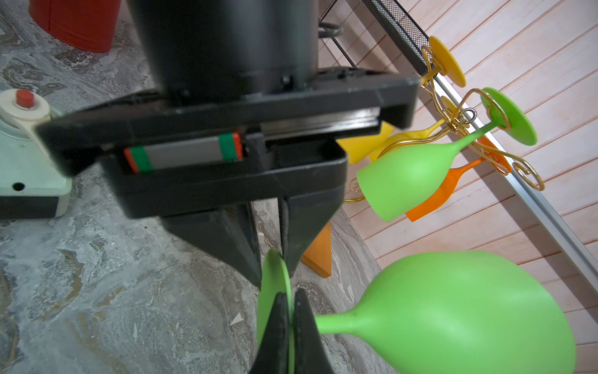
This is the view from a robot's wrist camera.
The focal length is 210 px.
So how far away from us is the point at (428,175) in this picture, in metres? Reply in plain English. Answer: Looks like 0.262 m.
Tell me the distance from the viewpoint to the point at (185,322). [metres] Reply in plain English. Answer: I'd estimate 0.231 m.
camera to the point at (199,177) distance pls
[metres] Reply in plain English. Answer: I'd say 0.070 m.
